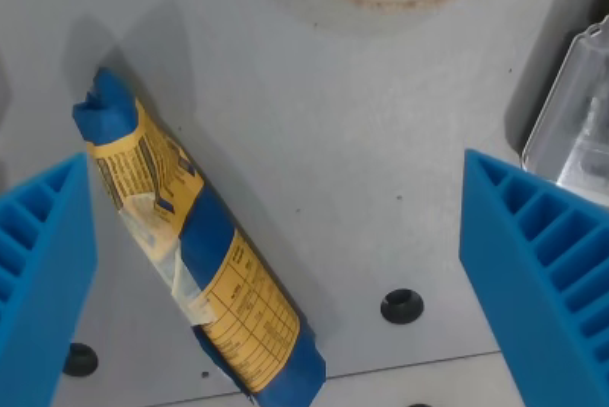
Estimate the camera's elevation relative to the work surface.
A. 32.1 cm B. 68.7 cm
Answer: A. 32.1 cm
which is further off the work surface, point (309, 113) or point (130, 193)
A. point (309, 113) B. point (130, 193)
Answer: B. point (130, 193)
